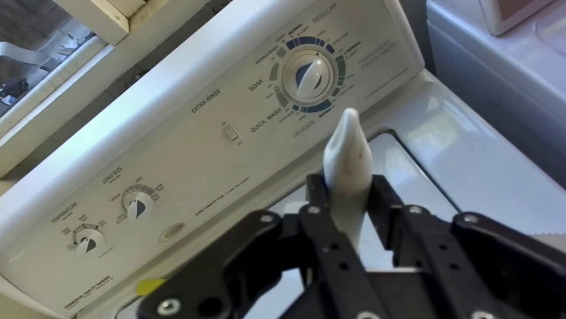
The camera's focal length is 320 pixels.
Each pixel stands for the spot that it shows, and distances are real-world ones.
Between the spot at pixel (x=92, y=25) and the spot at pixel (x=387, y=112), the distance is 18.6in.
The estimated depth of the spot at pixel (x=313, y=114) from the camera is 16.5in.
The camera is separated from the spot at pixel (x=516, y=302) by 4.1in.
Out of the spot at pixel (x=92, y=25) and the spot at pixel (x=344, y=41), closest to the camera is the spot at pixel (x=344, y=41).
